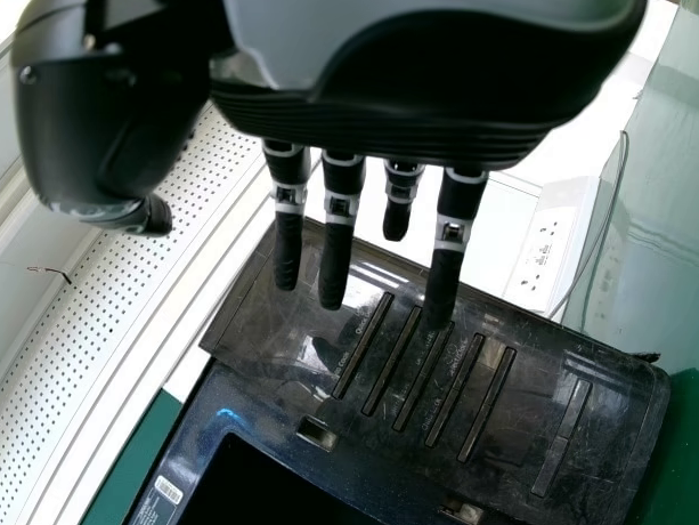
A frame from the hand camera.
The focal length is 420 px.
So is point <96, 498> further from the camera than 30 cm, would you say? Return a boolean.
true
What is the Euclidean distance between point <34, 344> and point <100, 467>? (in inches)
12.8 in
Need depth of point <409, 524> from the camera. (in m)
0.210 m
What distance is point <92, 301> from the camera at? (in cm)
80.5 cm
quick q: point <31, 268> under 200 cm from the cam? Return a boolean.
true
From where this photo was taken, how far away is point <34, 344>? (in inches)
30.2 in
